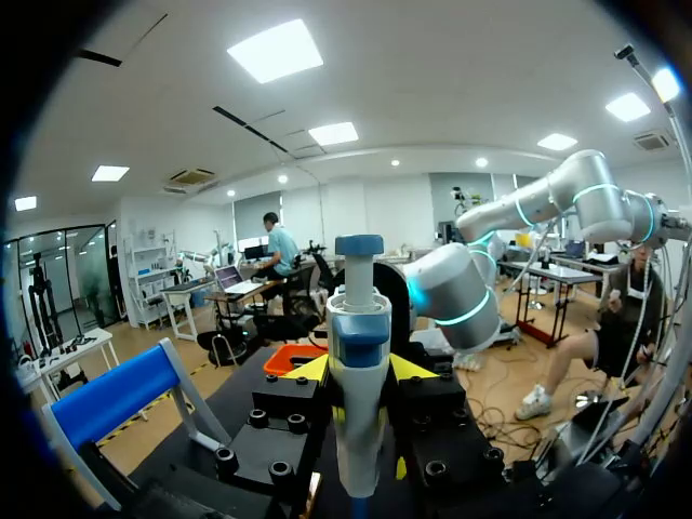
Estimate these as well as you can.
Camera-to-pixel 199,116 range?
[A] 8.7 ft [B] 2.9 ft [C] 5.1 ft [D] 14.8 ft
Answer: C
Camera-to-pixel 174,301 range?
[A] 3.7 ft [B] 2.3 ft [C] 9.1 ft [D] 5.8 ft
Answer: C
Camera-to-pixel 276,338 range?
[A] 1.5 ft [B] 2.3 ft [C] 5.7 ft [D] 3.6 ft
Answer: C
Camera-to-pixel 463,152 range?
[A] 2.8 ft [B] 11.5 ft [C] 1.4 ft [D] 5.7 ft
Answer: B
Camera-to-pixel 189,216 range?
[A] 21.7 ft [B] 14.1 ft
Answer: B
Camera-to-pixel 421,185 range?
[A] 7.9 ft [B] 16.5 ft [C] 1.8 ft [D] 3.7 ft
Answer: B
